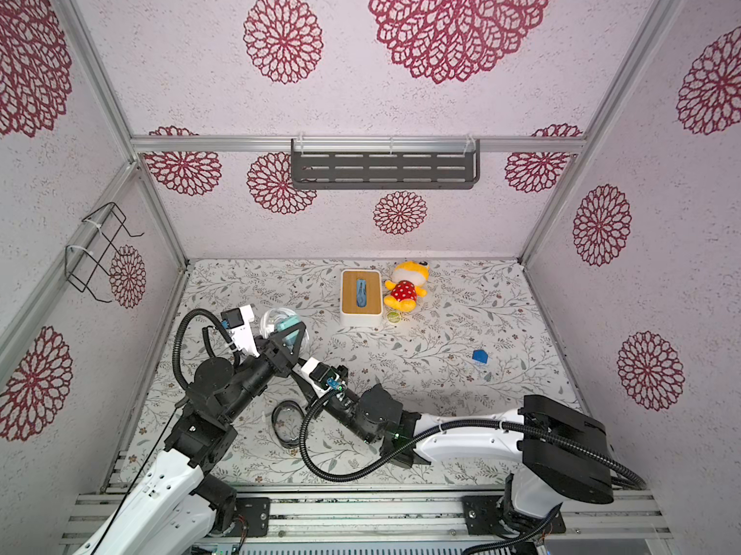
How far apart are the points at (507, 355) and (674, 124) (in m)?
0.619
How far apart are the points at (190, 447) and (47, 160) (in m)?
0.615
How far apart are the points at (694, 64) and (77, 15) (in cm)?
121.6
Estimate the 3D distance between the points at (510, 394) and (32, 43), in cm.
126.7
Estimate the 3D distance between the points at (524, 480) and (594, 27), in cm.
92.5
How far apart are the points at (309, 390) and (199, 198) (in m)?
0.741
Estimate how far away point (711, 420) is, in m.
0.664
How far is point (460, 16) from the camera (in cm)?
75.2
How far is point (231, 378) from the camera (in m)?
0.525
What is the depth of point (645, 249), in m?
0.802
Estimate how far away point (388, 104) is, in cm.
88.6
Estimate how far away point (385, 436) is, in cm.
58.3
